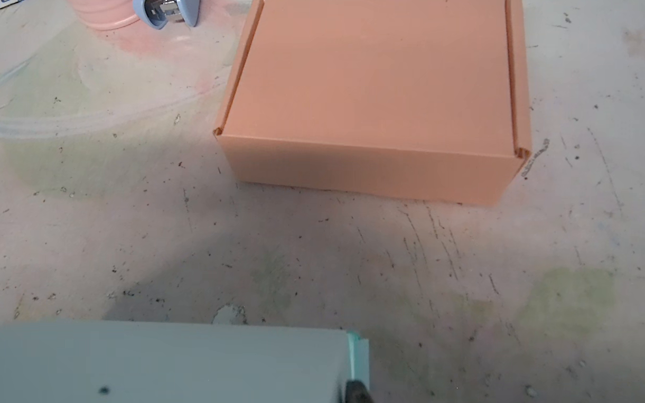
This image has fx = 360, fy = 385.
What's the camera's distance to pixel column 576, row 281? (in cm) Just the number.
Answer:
17.9
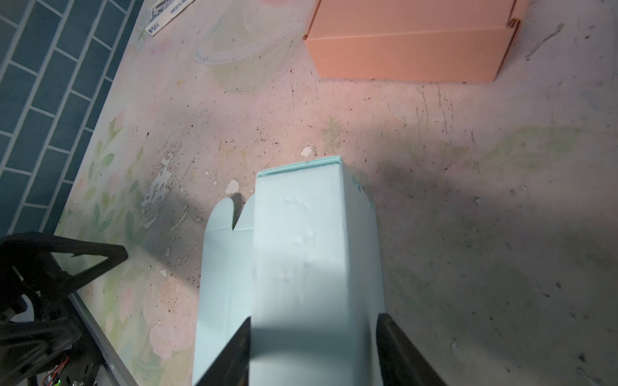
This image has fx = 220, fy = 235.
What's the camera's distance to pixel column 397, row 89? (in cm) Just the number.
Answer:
19.0
